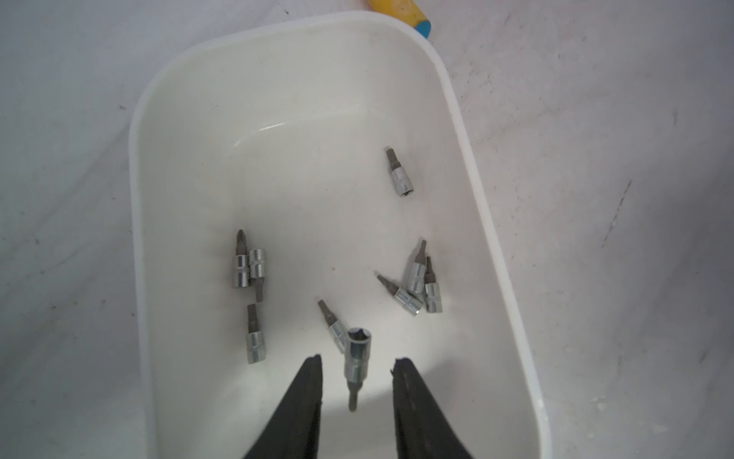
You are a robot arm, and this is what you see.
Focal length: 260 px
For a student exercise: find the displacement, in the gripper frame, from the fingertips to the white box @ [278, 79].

0.053 m to the left, 0.092 m up and 0.124 m forward to get there.

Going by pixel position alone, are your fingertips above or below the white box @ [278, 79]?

In the image, the fingertips are below the white box @ [278, 79].

